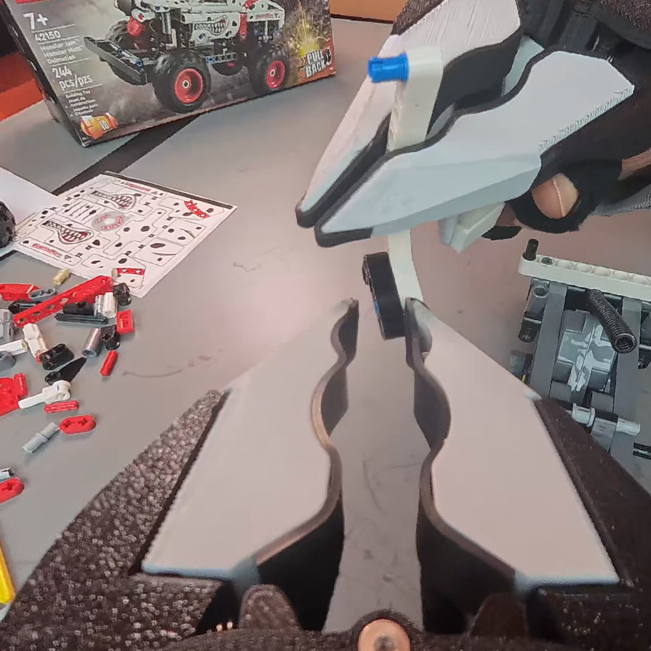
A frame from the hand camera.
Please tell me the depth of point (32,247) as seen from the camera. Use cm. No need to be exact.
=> 35
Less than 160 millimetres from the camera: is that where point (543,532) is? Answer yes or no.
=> yes
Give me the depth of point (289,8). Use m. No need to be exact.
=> 0.46
